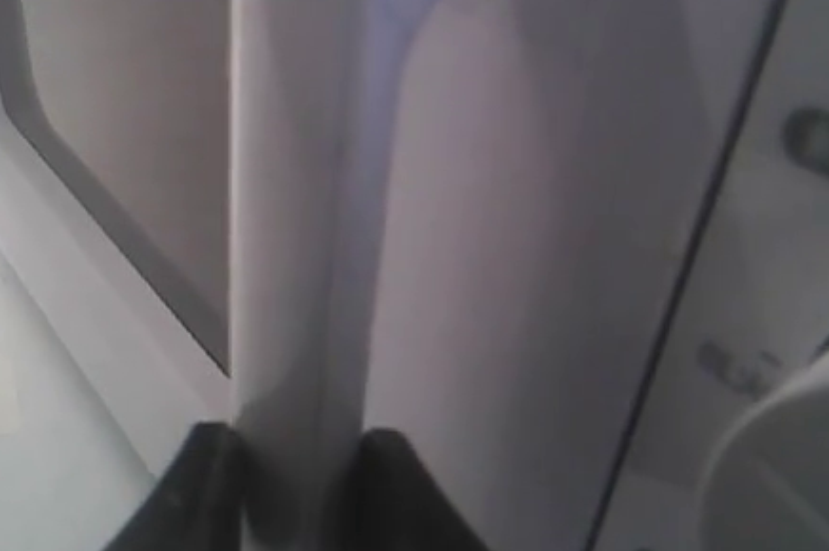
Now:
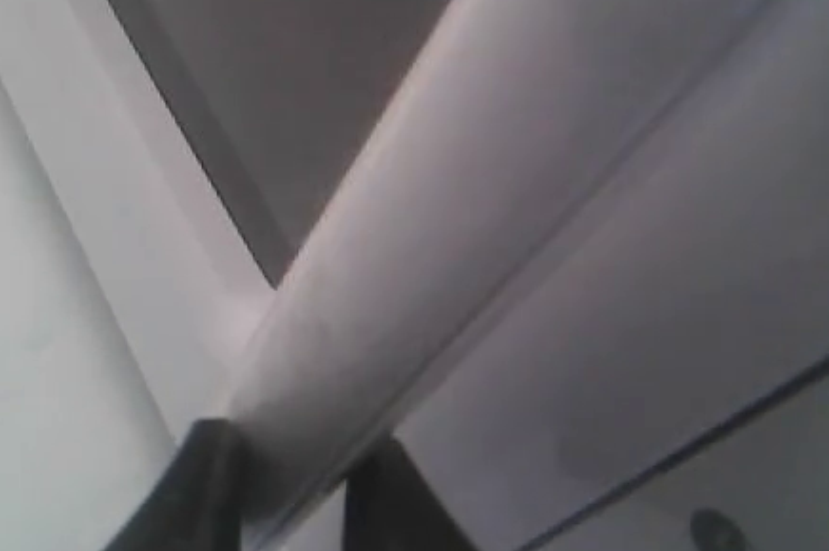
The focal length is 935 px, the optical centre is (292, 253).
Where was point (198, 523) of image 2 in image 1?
on the gripper
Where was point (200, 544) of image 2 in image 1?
on the gripper
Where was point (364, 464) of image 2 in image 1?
on the gripper
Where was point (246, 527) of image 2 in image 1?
on the gripper
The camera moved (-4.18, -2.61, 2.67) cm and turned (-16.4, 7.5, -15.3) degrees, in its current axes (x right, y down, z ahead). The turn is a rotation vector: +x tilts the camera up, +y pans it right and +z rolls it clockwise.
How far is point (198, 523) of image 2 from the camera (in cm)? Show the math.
Match in image 1: it moves with the camera, so can't triangulate
Depth ≈ 9.0 cm
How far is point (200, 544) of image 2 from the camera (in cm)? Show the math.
Match in image 1: it moves with the camera, so can't triangulate
Depth ≈ 8.6 cm
